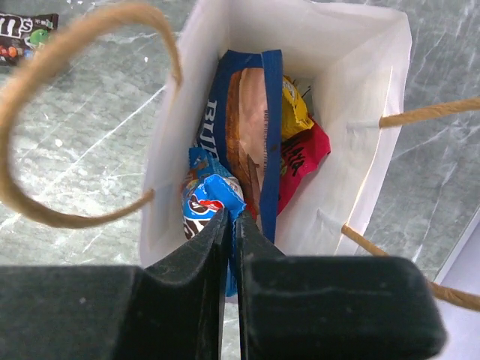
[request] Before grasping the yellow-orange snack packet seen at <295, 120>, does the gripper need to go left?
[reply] No.
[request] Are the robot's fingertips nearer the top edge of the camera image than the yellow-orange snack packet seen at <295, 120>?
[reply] No.
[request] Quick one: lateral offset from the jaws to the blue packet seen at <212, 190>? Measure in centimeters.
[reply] 1.4cm left.
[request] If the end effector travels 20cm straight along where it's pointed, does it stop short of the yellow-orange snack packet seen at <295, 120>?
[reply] No.
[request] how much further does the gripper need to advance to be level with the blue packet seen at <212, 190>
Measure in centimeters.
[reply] 0.9cm.
